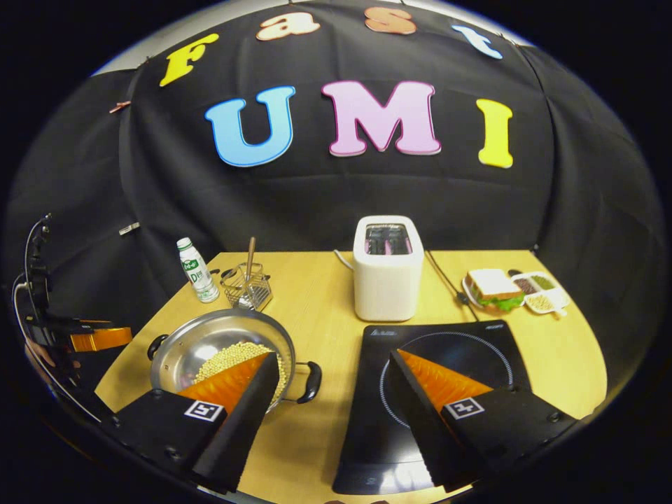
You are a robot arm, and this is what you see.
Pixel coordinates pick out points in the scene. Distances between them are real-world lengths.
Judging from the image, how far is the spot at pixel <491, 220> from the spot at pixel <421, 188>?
13.7 inches.

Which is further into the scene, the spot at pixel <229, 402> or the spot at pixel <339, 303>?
The spot at pixel <339, 303>.

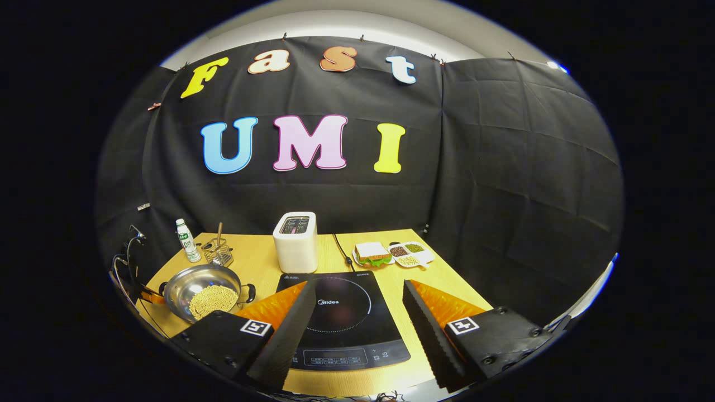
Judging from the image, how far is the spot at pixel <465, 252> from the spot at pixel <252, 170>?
49.9 inches.

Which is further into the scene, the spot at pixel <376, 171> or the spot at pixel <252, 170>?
The spot at pixel <376, 171>.

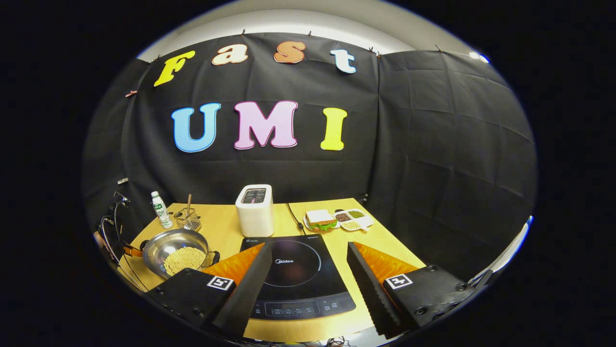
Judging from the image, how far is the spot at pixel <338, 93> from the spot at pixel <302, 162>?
23.1 inches.

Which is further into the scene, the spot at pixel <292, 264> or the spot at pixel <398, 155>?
The spot at pixel <398, 155>.

